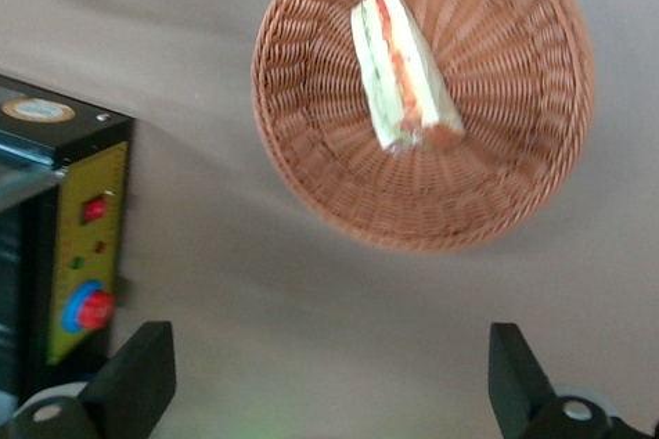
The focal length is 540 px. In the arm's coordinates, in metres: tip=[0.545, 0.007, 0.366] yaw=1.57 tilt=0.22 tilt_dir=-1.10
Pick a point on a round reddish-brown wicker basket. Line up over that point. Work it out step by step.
Round reddish-brown wicker basket: at (497, 15)
Going straight down, the gripper lands at: (421, 143)
Gap right in the image ≈ 0.054 m
Gap up in the image ≈ 0.089 m
Image right, in the arm's axes = (cos(yaw), sin(yaw)) = (cos(1.57), sin(1.57)) = (0.001, 1.000)
Image up, in the arm's axes = (-sin(yaw), cos(yaw)) = (-1.000, 0.001)
Move = gap right × image right + gap up × image up = 0.054 × (0.001, 1.000) + 0.089 × (-1.000, 0.001) = (-0.089, 0.054) m
New position = tip + move = (0.545, 0.007) + (-0.089, 0.054) = (0.456, 0.061) m
Length of the move = √((-0.089)² + 0.054²) = 0.104 m
Lined up already (within 0.02 m)? 0.104 ≥ 0.02, so no
